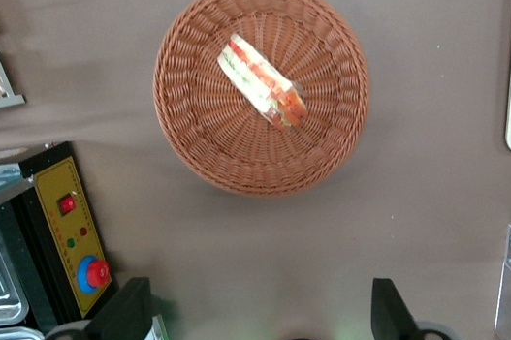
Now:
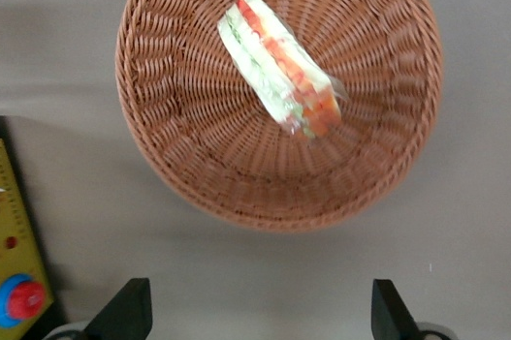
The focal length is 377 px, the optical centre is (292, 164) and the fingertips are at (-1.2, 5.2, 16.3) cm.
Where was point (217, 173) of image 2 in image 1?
[227, 162]
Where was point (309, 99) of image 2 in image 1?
[281, 97]
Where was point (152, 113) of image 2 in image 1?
[179, 124]
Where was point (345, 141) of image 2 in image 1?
[314, 129]
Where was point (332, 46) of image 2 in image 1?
[295, 64]
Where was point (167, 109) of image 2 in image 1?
[188, 120]
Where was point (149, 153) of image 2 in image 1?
[180, 150]
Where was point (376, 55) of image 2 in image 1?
[326, 67]
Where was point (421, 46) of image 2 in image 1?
[351, 57]
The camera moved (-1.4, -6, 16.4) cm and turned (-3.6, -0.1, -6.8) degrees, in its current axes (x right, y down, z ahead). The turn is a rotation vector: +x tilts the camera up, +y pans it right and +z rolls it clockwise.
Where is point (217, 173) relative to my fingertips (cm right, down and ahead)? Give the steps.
Match in image 1: (227, 162)
Lens distortion: small
Without the rotation = (227, 162) rotated by (3.6, 0.1, 6.8) degrees = (230, 131)
Disparity in y = 131 − 173 = -42 px
Pixels from centre = 131 − 164 = -33 px
Depth = (focal length × move down − pixels from centre × move ahead) / disparity = (377 × (-6) − (-33) × 16.4) / (-42) = (-2262 − (-541.2)) / (-42) = -1720.8 / (-42) = 41.0 cm
Right of the camera = (x − centre x) × depth / focal length = (217 − 292) × 41.0 / 377 = -8.2 cm
Down from the camera = (y − centre y) × depth / focal length = (173 − 164) × 41.0 / 377 = 1.0 cm
From the fingertips = (right, down, depth) − fingertips = (-8.2, 1.0, 41.0) − (-1.2, 5.2, 16.3) = (-7.0, -4.2, 24.7) cm
Would closing now pinch that exact spot? no
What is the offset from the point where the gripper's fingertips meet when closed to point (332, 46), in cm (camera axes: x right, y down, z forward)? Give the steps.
Match in image 1: (295, 64)
Lens distortion: small
Without the rotation = (295, 64) rotated by (3.6, 0.1, 6.8) degrees = (309, 39)
Disparity in x = 309 − 332 = -23 px
Pixels from centre = 309 − 292 = 17 px
Depth = (focal length × move right − pixels from centre × move ahead) / disparity = (377 × (-1.4) − 17 × 16.4) / (-23) = (-527.8 − 278.8) / (-23) = -806.6 / (-23) = 35.1 cm
Right of the camera = (x − centre x) × depth / focal length = (332 − 292) × 35.1 / 377 = 3.7 cm
Down from the camera = (y − centre y) × depth / focal length = (46 − 164) × 35.1 / 377 = -11.0 cm
From the fingertips = (right, down, depth) − fingertips = (3.7, -11.0, 35.1) − (-1.2, 5.2, 16.3) = (4.9, -16.2, 18.8) cm
Would closing now pinch that exact spot? no
